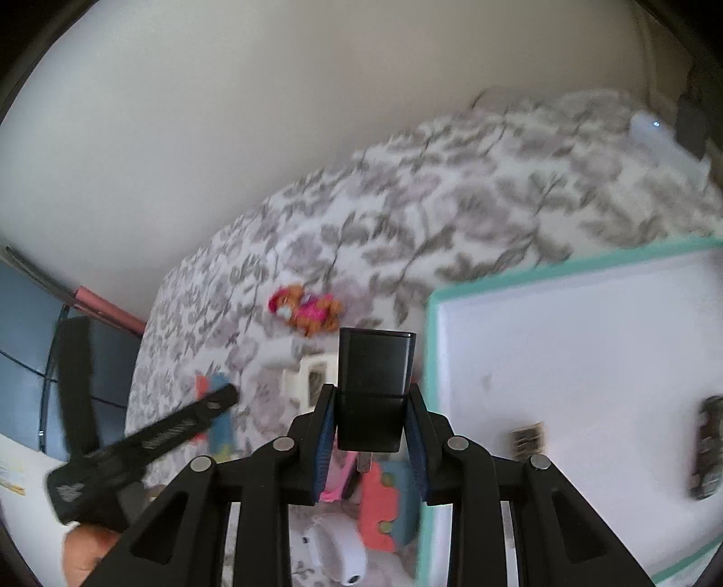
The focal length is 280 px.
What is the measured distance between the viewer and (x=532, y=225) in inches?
7.94

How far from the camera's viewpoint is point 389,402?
0.355 feet

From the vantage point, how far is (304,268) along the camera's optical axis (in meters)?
0.328

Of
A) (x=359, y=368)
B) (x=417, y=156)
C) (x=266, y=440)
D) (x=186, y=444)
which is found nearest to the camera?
(x=359, y=368)

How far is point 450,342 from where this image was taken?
0.202 meters

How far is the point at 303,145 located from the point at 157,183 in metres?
0.390

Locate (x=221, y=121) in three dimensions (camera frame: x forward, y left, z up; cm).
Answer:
(36.1, 26.6, 36.0)

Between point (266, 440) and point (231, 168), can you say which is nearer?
point (266, 440)

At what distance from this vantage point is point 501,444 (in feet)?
0.506

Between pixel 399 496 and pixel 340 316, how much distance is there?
0.173 metres

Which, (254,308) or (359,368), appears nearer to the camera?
(359,368)

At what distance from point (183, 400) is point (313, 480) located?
17.35 inches

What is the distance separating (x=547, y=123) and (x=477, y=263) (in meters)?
0.239

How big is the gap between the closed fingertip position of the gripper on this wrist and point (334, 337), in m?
0.142

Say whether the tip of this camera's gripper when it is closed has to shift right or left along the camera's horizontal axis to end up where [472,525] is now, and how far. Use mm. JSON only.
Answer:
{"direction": "right", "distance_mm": 23}

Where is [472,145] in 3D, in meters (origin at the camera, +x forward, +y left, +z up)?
(0.271, -0.128, 0.208)

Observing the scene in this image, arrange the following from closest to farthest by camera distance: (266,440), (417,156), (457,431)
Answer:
(457,431) < (266,440) < (417,156)

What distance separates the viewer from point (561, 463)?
0.127 meters

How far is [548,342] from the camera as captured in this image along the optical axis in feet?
0.535

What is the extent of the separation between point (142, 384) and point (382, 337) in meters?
0.768

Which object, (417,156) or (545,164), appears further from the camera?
(417,156)

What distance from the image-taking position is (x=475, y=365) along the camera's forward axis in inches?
7.32

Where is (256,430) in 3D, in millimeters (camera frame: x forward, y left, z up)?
(272, 121, -123)

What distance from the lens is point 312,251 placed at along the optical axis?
0.335 meters

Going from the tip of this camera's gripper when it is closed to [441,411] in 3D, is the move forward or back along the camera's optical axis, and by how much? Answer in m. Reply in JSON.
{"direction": "forward", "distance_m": 0.052}

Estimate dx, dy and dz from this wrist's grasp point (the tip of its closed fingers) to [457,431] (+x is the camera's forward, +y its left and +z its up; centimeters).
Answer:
(4.5, -6.2, -4.2)

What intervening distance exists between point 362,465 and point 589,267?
18.8cm
